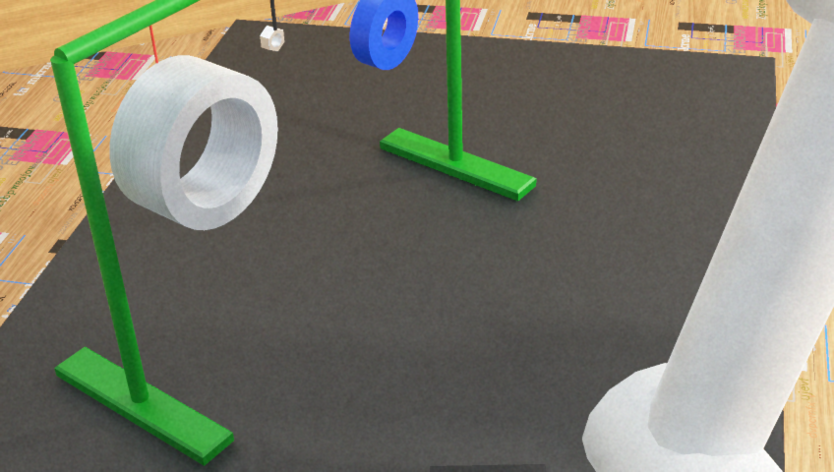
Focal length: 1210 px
Comparing the nut @ x=271, y=38 with pixel x=427, y=7, the nearer to the camera is the nut @ x=271, y=38.
Seen from the camera, pixel x=114, y=163 lies at a depth of 0.784 meters.
A string stretched from pixel x=742, y=134 to the nut @ x=271, y=38 would measure 0.521 meters.
Pixel x=198, y=329 lies at roughly 0.967 meters from the camera.
A string stretched from pixel x=426, y=164 to pixel x=694, y=384 would measure 0.556 meters.
The distance from pixel x=198, y=329 to pixel x=114, y=163 is 0.221 meters.
The picture puts pixel x=467, y=138 at a depth of 1.189 meters.
The estimated distance from pixel x=427, y=7 to pixel x=467, y=138 is 1.933 meters.
